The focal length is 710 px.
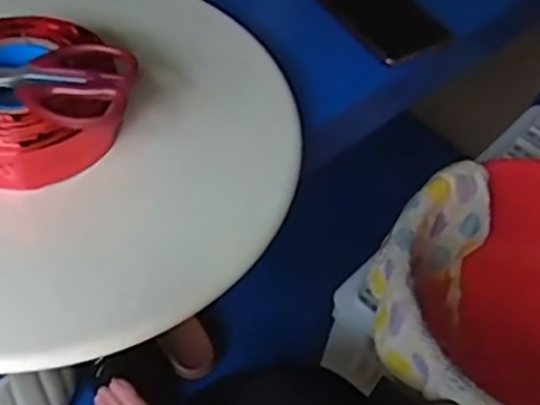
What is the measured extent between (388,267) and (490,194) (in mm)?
154

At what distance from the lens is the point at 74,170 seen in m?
0.512

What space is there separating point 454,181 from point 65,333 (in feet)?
1.452

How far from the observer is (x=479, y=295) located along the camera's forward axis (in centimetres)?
80.7

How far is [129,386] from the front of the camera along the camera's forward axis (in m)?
0.899

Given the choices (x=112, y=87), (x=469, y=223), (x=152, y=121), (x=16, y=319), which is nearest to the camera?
(x=16, y=319)

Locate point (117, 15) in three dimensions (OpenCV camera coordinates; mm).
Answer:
(-132, -161, 633)

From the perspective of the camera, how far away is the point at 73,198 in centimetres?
52.5

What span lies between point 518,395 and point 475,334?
0.085 meters

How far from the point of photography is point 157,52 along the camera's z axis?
2.001ft

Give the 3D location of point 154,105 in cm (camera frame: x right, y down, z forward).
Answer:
(-9.3, -7.7, 58.2)

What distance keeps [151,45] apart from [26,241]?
0.701 ft

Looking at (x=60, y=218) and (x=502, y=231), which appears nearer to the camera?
(x=60, y=218)

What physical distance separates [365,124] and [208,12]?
0.212m

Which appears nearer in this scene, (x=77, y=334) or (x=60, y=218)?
(x=77, y=334)

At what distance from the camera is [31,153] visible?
49.3 centimetres

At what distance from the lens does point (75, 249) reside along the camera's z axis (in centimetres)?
50.3

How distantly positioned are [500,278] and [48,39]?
1.756ft

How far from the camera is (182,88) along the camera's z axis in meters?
0.588

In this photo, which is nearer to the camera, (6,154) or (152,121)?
(6,154)

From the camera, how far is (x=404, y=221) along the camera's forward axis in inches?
28.06

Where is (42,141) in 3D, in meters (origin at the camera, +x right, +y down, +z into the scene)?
(-0.157, -0.042, 0.494)

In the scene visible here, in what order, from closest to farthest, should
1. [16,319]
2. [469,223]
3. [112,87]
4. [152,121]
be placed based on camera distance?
[16,319] → [112,87] → [152,121] → [469,223]
